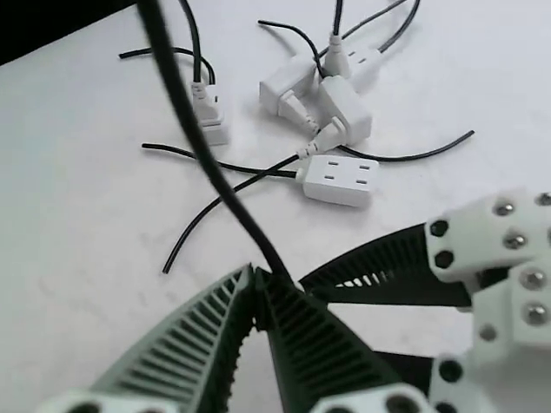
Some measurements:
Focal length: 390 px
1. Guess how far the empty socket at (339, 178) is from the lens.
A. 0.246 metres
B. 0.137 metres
A. 0.246 metres
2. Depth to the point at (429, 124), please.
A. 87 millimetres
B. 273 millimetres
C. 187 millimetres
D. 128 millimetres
B. 273 millimetres
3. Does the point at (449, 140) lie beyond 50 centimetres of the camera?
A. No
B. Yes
A. No
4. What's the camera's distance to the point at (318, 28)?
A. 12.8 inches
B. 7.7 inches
A. 12.8 inches
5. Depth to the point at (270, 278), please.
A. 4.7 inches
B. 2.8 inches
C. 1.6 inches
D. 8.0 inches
A. 4.7 inches
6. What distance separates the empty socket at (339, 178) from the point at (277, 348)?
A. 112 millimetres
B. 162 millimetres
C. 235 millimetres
B. 162 millimetres
